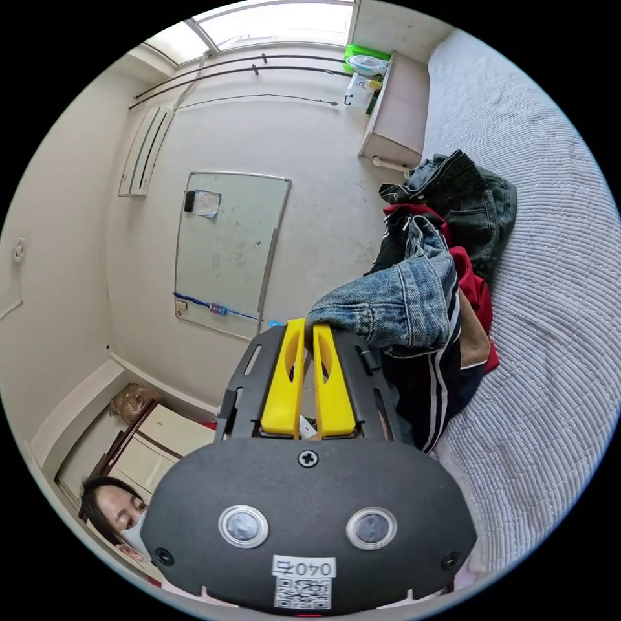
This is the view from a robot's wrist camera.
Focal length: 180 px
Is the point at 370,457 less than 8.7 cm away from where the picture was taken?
yes
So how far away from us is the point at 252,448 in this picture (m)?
0.046 m
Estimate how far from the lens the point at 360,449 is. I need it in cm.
4.6 cm
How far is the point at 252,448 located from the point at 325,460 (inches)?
0.9 in
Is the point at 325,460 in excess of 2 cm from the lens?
yes
